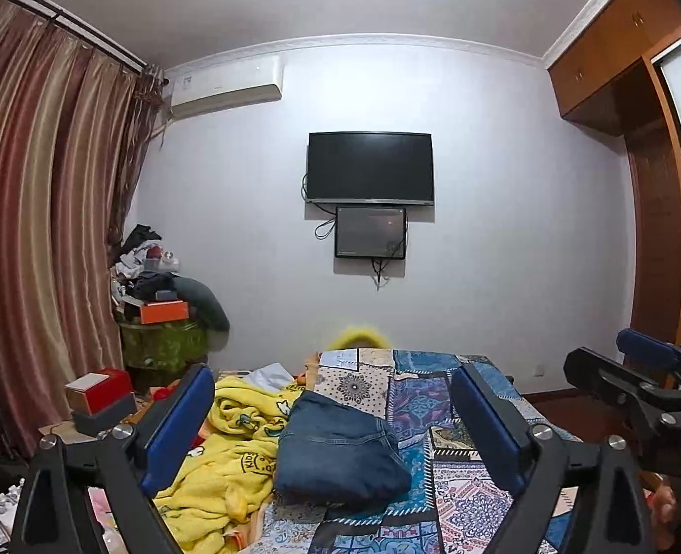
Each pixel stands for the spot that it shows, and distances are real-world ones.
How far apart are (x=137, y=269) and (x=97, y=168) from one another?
0.71 metres

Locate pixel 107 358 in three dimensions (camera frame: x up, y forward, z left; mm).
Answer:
(-461, 1319, 1338)

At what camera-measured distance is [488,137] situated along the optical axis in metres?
1.62

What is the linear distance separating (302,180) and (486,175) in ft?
3.70

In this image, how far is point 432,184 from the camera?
160.7cm

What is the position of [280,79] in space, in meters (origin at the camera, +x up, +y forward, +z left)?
(1.290, 1.650, 0.384)

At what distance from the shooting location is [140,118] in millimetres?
1603

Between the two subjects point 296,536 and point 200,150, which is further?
point 200,150

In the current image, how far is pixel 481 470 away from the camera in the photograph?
46.0 cm

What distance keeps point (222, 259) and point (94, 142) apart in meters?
1.19

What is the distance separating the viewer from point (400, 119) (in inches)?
65.30

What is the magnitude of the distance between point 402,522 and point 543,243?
73.13 inches

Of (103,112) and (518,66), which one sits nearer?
(103,112)

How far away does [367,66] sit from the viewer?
5.417 ft

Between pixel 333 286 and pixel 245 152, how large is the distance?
1.03m

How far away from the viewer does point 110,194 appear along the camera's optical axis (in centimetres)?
149.6

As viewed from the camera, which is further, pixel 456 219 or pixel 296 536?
pixel 456 219

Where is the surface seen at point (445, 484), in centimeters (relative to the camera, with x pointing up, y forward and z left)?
(-38.3, 44.2, -19.9)

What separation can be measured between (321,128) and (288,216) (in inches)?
23.15

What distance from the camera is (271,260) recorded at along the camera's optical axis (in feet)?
5.85

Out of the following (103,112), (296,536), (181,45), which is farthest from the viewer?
(181,45)

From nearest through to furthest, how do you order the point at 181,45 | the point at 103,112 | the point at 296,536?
the point at 296,536 → the point at 103,112 → the point at 181,45

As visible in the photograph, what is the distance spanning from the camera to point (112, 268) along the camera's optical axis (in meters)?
1.54
